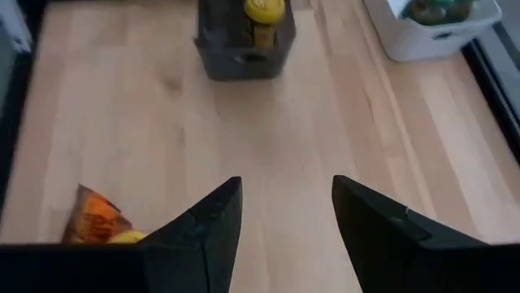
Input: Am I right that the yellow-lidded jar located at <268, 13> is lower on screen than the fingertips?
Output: no
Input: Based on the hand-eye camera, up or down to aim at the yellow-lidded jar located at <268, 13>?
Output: up
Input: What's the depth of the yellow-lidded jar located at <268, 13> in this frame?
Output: 34.2cm
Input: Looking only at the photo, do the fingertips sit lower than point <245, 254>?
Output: no
